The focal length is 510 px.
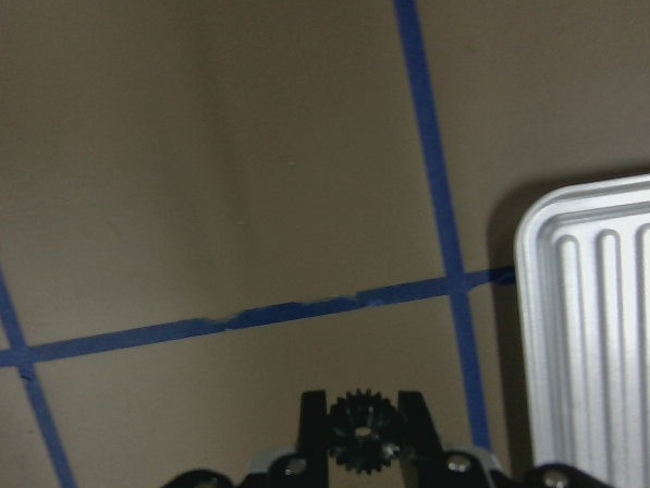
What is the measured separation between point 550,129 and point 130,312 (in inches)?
9.21

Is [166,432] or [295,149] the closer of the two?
[295,149]

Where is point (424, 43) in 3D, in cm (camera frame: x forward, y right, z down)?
(23.7, 4.6, -9.4)

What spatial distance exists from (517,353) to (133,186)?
0.716 ft

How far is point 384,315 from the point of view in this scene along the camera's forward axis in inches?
10.52

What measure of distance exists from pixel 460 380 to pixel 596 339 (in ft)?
0.241

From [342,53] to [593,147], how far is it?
129 millimetres

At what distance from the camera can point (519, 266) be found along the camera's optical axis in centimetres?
24.8

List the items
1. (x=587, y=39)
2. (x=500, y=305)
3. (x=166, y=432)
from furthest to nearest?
1. (x=166, y=432)
2. (x=500, y=305)
3. (x=587, y=39)

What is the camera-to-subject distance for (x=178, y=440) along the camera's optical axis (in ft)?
0.945

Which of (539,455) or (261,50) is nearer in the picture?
(261,50)

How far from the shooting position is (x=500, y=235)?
0.256 m

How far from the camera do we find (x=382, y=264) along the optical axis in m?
0.261

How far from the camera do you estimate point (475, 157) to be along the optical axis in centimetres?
24.8

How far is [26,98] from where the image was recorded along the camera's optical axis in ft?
0.819

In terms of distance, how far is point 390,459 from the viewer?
122 mm

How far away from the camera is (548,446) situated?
0.278 meters

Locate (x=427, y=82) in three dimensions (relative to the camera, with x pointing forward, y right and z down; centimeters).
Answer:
(24.1, 4.9, -7.7)

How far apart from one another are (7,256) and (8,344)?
51mm

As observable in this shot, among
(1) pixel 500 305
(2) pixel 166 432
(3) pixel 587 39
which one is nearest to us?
(3) pixel 587 39

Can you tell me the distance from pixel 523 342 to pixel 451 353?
38mm

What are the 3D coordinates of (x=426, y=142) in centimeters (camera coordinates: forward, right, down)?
(24.7, 4.9, -5.0)

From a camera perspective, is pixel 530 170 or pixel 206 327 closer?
pixel 530 170
